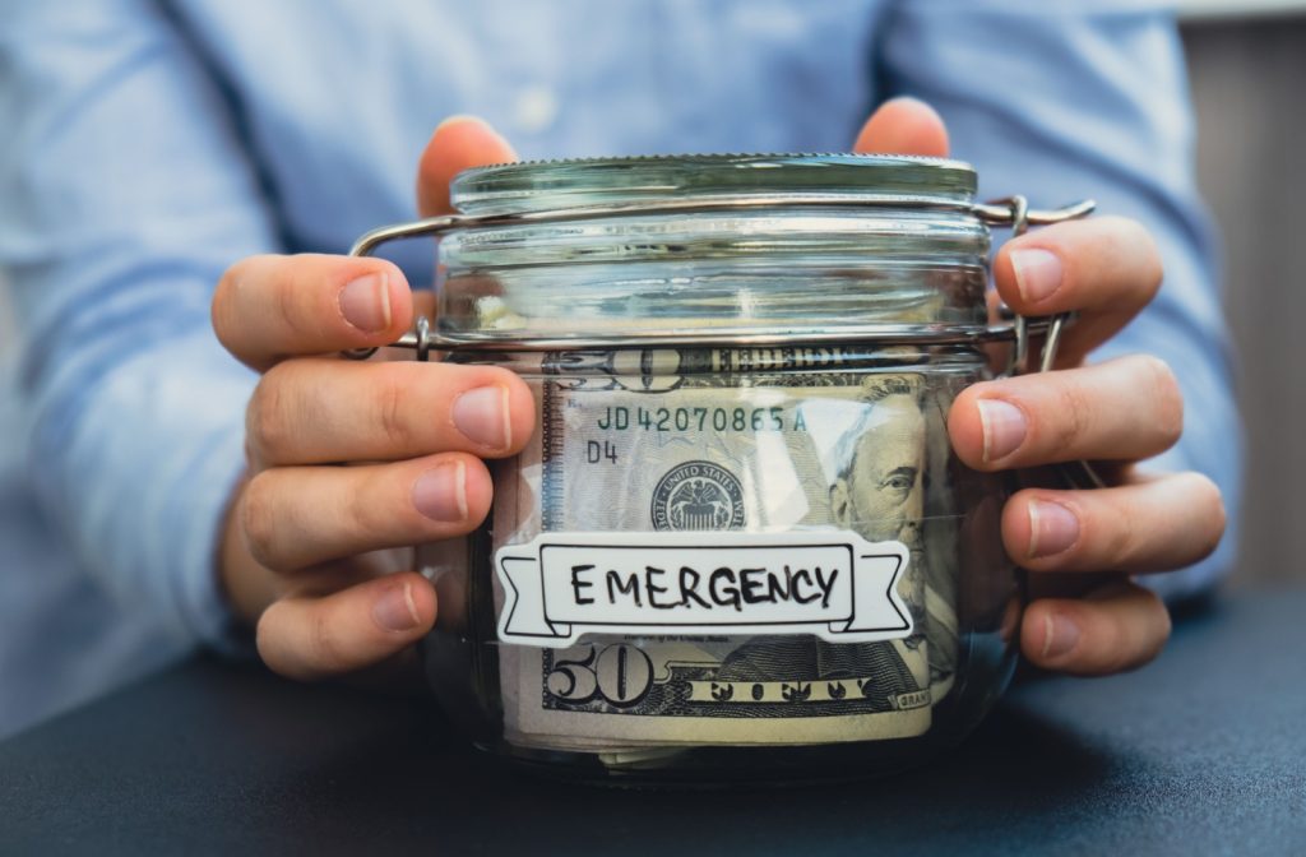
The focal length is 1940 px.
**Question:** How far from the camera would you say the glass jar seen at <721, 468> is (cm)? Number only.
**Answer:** 30.0

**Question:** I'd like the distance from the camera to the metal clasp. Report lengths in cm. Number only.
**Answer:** 34.1

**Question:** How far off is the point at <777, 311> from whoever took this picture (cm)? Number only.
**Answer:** 31.0

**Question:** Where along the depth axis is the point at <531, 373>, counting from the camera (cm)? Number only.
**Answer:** 31.5

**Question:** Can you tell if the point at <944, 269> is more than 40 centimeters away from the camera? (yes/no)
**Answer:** no

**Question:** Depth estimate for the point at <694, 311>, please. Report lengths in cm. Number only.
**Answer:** 31.0

